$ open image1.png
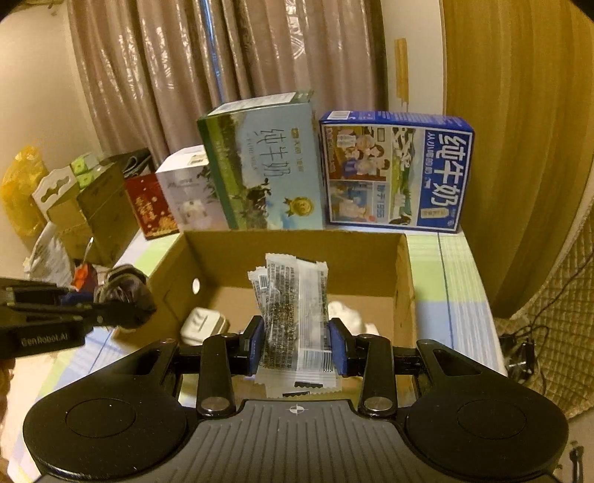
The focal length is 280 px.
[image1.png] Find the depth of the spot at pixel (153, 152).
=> Around 1.435 m
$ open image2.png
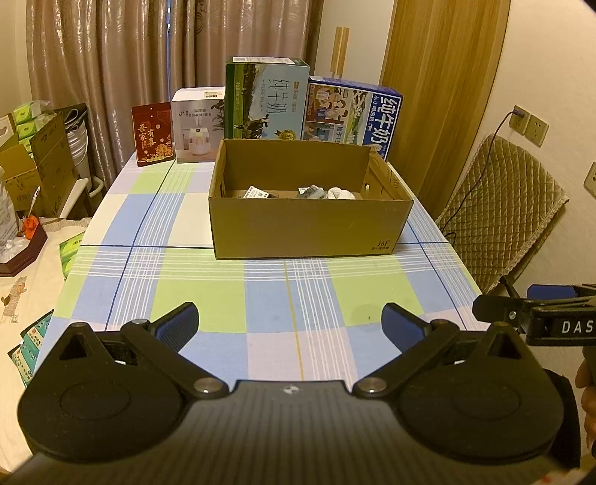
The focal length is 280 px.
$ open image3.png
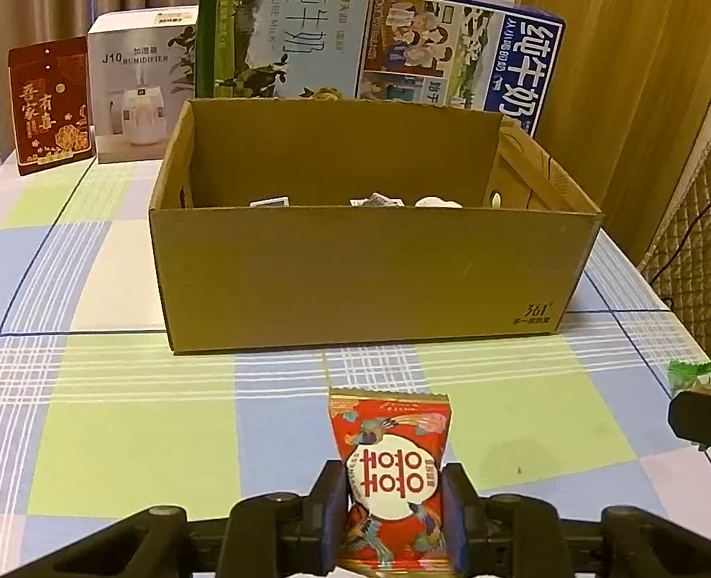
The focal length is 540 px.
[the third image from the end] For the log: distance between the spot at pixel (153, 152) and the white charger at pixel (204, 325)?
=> Around 1.469 m
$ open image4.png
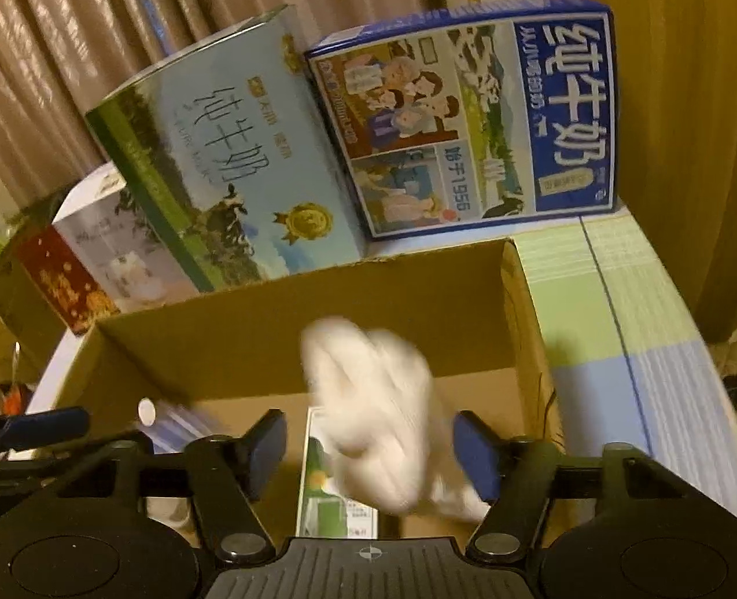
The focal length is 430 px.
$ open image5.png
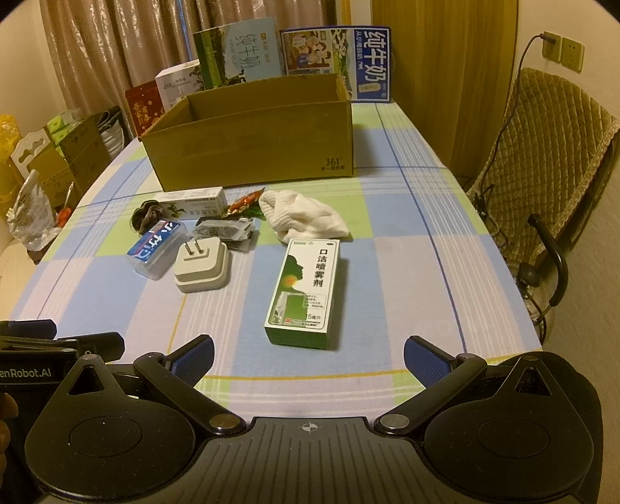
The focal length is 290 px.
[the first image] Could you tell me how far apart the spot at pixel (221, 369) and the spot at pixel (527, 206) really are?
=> Around 0.797 m
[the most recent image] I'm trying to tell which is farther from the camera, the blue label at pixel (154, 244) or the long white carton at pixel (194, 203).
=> The long white carton
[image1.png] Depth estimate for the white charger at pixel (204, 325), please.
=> Around 0.400 m
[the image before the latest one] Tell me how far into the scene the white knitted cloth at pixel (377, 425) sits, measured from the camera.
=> Around 0.129 m
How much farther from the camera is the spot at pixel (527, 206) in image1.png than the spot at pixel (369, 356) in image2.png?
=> 0.164 m
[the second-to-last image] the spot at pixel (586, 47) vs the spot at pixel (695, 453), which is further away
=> The spot at pixel (586, 47)
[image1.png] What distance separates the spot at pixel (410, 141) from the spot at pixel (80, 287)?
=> Around 1.229 m
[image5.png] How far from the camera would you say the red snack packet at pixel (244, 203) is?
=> Around 0.392 m
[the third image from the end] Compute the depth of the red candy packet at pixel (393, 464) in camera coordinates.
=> Around 0.150 m
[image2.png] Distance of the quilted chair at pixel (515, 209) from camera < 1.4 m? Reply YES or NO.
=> YES
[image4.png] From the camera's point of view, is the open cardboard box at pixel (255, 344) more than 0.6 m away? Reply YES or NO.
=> NO
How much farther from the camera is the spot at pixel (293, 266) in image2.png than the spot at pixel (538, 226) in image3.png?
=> 0.105 m
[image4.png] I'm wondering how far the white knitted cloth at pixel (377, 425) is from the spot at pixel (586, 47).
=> Around 0.367 m
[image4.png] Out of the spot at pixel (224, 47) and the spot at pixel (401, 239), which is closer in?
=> The spot at pixel (224, 47)
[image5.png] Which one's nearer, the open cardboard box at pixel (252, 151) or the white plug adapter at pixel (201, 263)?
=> The white plug adapter
